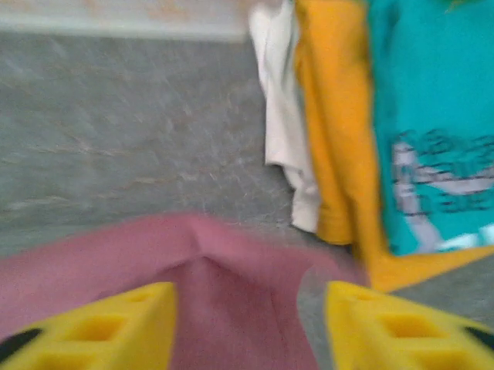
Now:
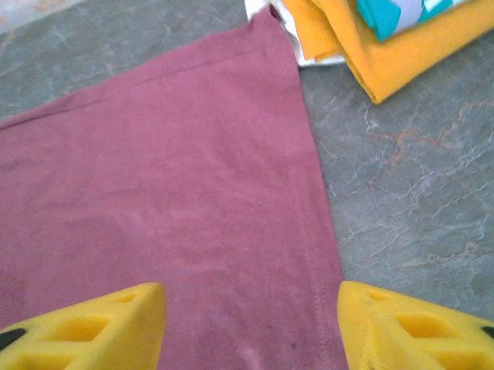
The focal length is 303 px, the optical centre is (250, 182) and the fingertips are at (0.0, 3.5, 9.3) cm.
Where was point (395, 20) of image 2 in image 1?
[414, 249]
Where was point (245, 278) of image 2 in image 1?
out of view
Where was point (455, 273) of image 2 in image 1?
out of view
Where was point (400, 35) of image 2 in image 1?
[410, 255]
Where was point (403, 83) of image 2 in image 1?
[399, 286]
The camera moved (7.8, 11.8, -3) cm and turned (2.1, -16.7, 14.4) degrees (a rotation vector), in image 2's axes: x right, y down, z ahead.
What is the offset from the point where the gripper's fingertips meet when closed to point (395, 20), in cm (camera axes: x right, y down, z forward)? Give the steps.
In image 1: (414, 249)
Lens distortion: small
Corrected for the turn = (414, 249) rotated by (-2.1, 16.7, -14.4) degrees = (573, 212)
Parallax in y = 212 - 20 = 192 px
Pixels from centre = 212 - 182 = 30 px
Depth = (focal length * move down - pixels from centre * move ahead) / parallax = (303 * 11.8 - 30 * (-3)) / 192 = (3575.4 - (-90)) / 192 = 3665.4 / 192 = 19.1 cm
Right of the camera: about 9.3 cm
Down from the camera: about -10.4 cm
Offset = (right, down, depth) - fingertips = (9.3, -10.4, 19.1) - (0.0, 3.5, 9.3) = (9.3, -13.9, 9.8) cm
Between the fingers? no
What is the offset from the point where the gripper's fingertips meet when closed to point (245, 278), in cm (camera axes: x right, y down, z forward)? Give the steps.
In image 1: out of view, so can't triangulate
Depth: about 20.4 cm
Right of the camera = (x - centre x) * depth / focal length = (245 - 250) * 20.4 / 303 = -0.3 cm
Down from the camera = (y - centre y) * depth / focal length = (278 - 182) * 20.4 / 303 = 6.5 cm
Offset = (right, down, depth) - fingertips = (-0.3, 6.5, 20.4) - (0.0, 3.5, 9.3) = (-0.3, 3.0, 11.1) cm
Between the fingers? no
